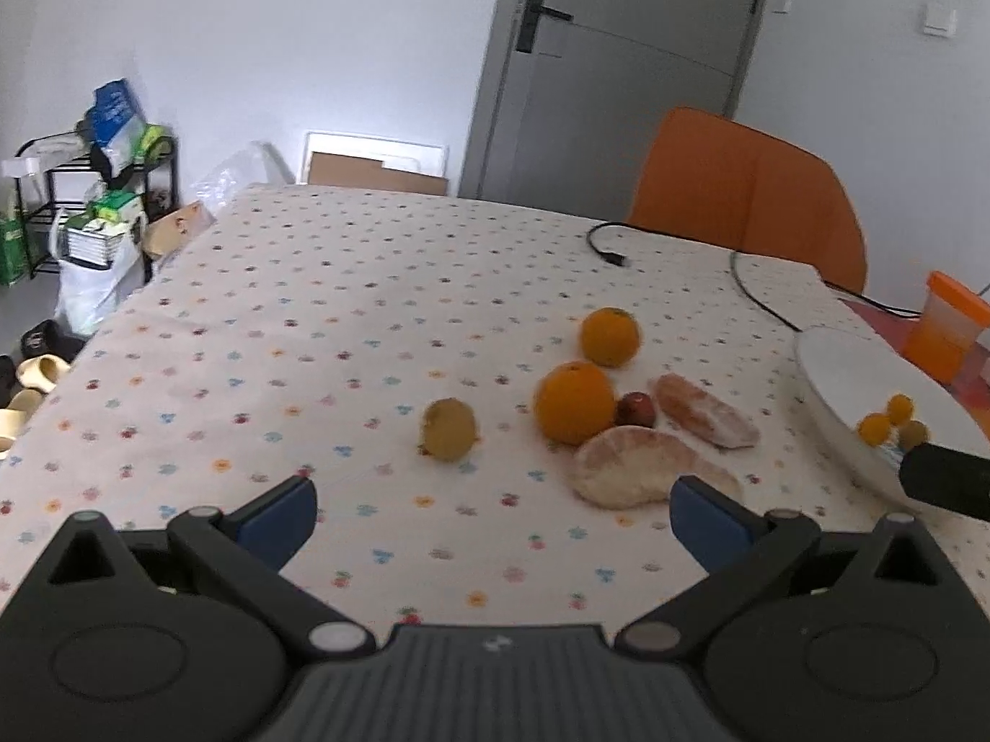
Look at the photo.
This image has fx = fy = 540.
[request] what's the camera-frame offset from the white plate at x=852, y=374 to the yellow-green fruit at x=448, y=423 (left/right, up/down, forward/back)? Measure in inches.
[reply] left by 12.3 inches, down by 0.5 inches, back by 5.4 inches
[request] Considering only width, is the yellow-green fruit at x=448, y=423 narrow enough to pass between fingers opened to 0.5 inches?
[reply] no
